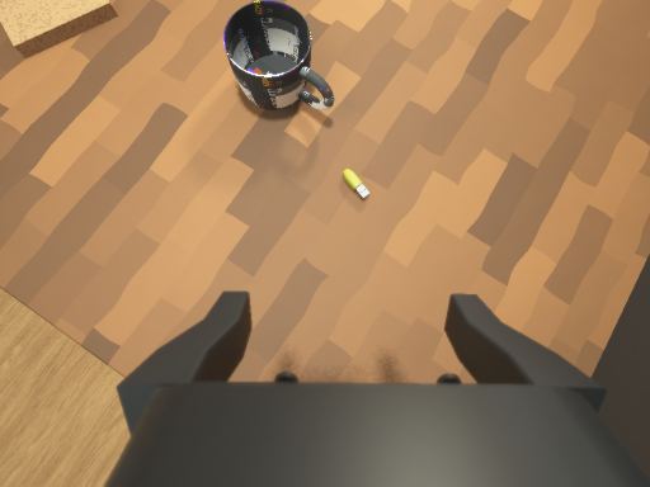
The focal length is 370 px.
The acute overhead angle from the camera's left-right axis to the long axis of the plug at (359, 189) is 52 degrees.
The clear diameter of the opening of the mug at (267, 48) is 7 cm.
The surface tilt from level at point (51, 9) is 0 degrees.
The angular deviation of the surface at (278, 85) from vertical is 1 degree.
